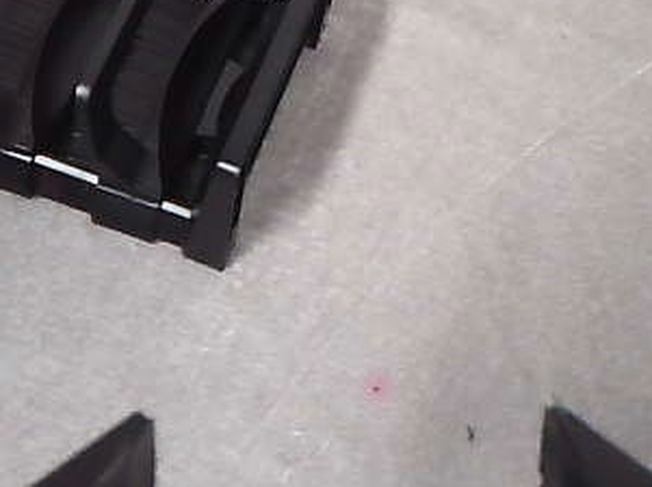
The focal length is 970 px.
(1) Distance of the spot at (620, 50) from the lens?
A. 27.0 cm
B. 43.0 cm
C. 10.7 cm
D. 17.0 cm
Solution: B.
(2) What's the as-the-crow-flies distance from the spot at (367, 273) to the spot at (575, 388)?
A. 8.8 cm
B. 4.9 cm
Solution: A.
(3) distance from the spot at (442, 198) to the spot at (620, 50)?
A. 11.6 cm
B. 20.1 cm
C. 6.8 cm
D. 34.5 cm
Solution: A.
(4) Distance, the spot at (575, 237) to the spot at (211, 464)?
A. 16.8 cm
B. 7.7 cm
C. 3.5 cm
Solution: A.
(5) camera to the spot at (575, 388) distance pls
A. 6.8 cm
B. 36.5 cm
C. 11.9 cm
D. 20.8 cm
Solution: B.
(6) Depth estimate for the spot at (442, 198), please.
A. 38.7 cm
B. 26.3 cm
Solution: A.
(7) Is the spot at (575, 237) out past 80 cm from the camera?
A. No
B. Yes
Solution: A.
